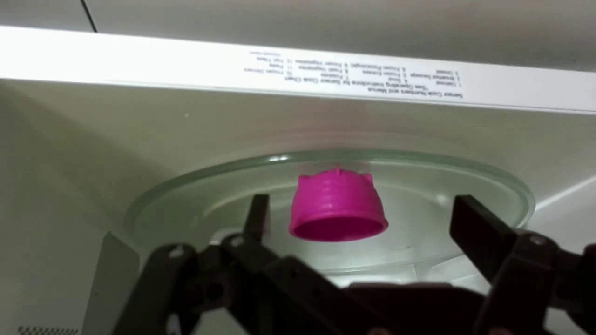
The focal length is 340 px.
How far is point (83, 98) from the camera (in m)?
0.178
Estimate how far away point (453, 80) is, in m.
0.192
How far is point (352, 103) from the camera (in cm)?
18.5
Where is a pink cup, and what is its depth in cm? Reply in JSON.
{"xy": [338, 215], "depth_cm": 18.4}
